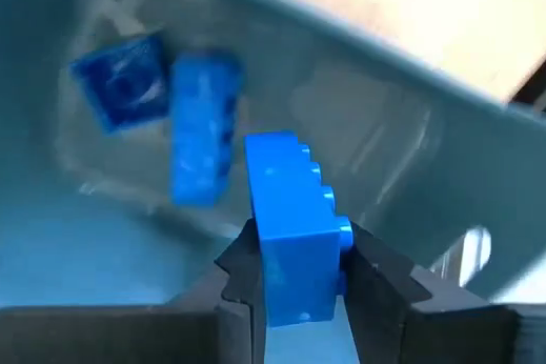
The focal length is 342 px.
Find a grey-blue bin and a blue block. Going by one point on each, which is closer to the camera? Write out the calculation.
Grey-blue bin: at (432, 153), depth ≈ 18.1 cm
Blue block: at (293, 238), depth ≈ 7.8 cm
Comparison: 7.8 < 18.1
Closer to the camera: blue block
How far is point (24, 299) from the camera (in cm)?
13.6
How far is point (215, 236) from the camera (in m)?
0.21
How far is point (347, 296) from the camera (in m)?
0.08
